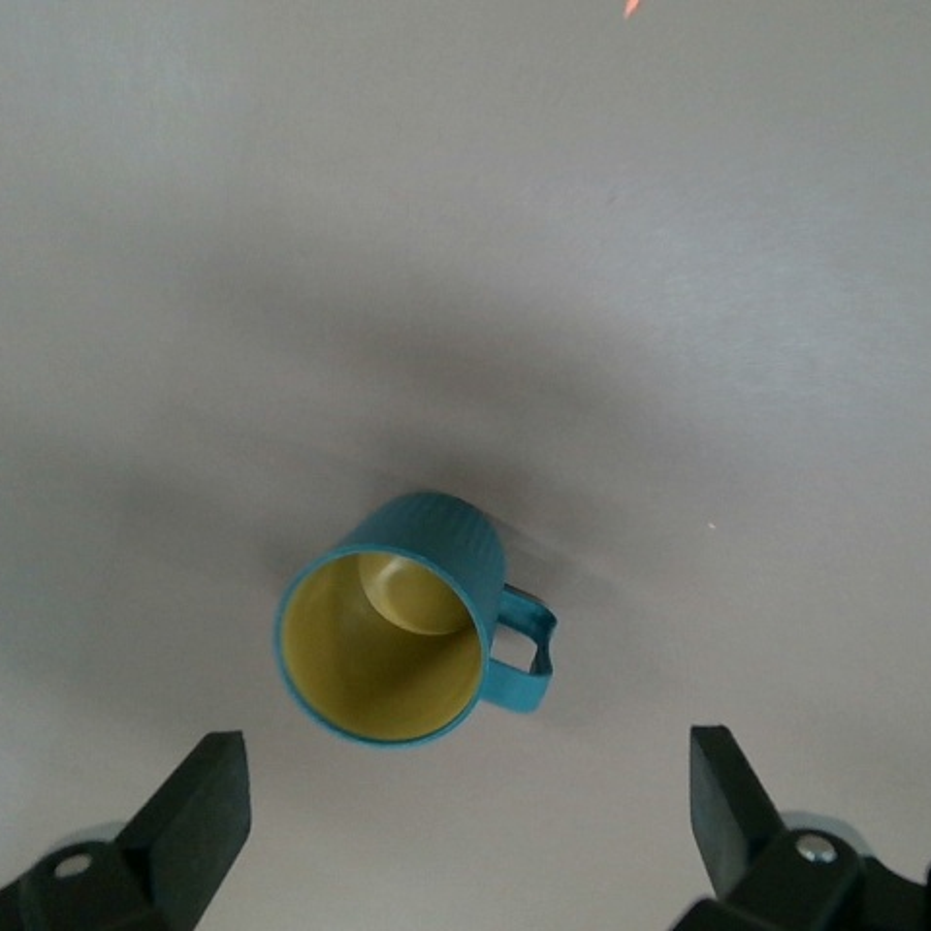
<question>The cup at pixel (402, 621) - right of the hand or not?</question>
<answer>no</answer>
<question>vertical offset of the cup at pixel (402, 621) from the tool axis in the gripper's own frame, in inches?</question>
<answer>1.5 in down</answer>
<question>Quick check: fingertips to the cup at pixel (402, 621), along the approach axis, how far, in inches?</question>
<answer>approx. 7.9 in</answer>
